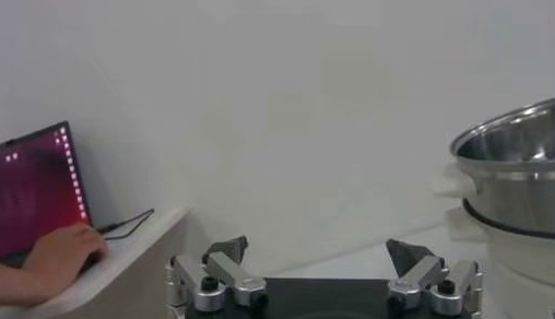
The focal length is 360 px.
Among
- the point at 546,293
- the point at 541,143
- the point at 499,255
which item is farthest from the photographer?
the point at 541,143

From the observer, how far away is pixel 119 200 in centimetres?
82.7

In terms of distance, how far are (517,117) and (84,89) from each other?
818 mm

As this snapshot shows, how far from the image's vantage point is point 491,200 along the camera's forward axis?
1.160 ft

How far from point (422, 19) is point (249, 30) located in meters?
0.33

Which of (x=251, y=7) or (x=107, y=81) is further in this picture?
(x=107, y=81)

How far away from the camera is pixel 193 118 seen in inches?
30.09

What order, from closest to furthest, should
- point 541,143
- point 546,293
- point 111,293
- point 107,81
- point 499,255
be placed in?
1. point 546,293
2. point 499,255
3. point 541,143
4. point 107,81
5. point 111,293

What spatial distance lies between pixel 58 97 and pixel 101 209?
25.9 centimetres

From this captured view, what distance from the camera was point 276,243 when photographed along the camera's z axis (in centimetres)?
78.1

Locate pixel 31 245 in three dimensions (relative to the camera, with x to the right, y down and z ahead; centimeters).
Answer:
(-51.0, 17.8, 78.2)

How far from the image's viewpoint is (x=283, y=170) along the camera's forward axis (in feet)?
2.46

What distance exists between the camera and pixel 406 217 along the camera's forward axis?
723 millimetres

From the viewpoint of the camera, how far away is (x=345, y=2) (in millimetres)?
671

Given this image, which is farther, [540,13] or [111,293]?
[111,293]

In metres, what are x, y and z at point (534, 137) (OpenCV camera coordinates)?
(0.360, -0.031, 0.473)

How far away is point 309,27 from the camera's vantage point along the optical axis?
0.69 m

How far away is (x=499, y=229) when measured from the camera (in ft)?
1.14

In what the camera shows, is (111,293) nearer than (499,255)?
No

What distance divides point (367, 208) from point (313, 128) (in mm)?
200

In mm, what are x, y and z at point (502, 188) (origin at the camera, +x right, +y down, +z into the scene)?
(218, 28, 331)

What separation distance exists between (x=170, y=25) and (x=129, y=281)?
575 mm

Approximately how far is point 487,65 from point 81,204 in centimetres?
85.0
